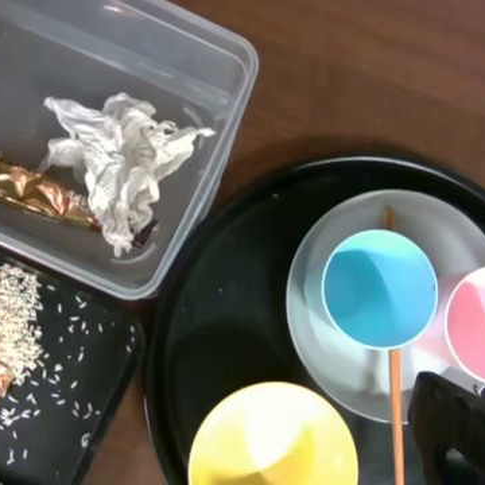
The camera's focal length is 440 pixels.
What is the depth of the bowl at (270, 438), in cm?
31.3
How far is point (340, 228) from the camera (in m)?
0.371
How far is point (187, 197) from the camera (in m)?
0.372
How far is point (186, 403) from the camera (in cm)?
35.3
